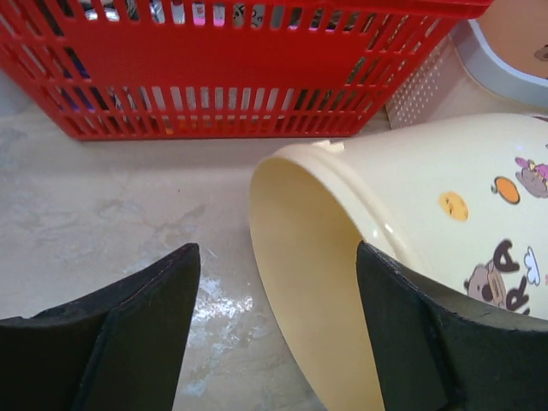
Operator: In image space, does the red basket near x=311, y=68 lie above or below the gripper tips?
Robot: above
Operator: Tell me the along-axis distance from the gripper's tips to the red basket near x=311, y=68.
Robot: 23.9 cm
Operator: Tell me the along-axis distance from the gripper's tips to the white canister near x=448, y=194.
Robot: 4.0 cm
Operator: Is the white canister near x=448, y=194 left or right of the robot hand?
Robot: right
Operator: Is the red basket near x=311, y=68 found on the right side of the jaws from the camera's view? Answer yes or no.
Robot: yes
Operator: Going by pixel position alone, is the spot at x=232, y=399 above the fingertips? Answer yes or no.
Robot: no
